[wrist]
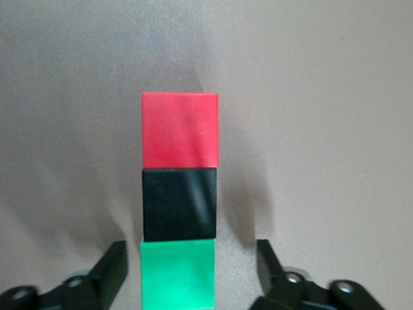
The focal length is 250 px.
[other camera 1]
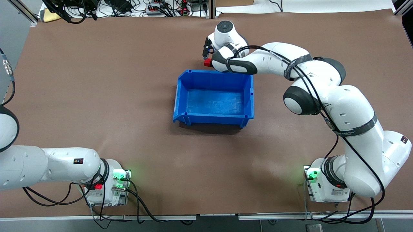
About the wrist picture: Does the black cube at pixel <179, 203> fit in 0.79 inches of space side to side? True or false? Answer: False
